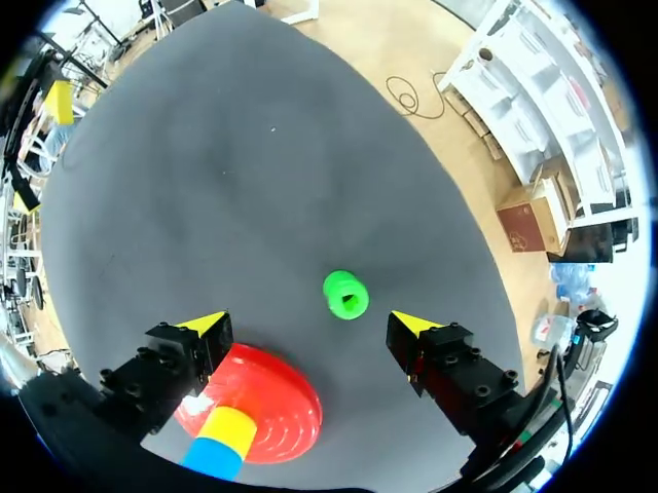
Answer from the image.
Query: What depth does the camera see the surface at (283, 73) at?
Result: approximately 0.183 meters
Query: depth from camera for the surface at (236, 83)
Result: approximately 0.183 meters
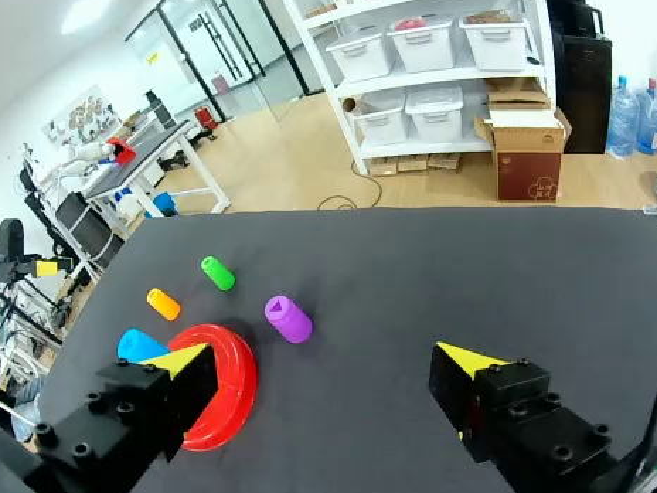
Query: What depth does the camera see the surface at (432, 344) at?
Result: approximately 0.268 meters
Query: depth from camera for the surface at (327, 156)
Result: approximately 2.159 meters
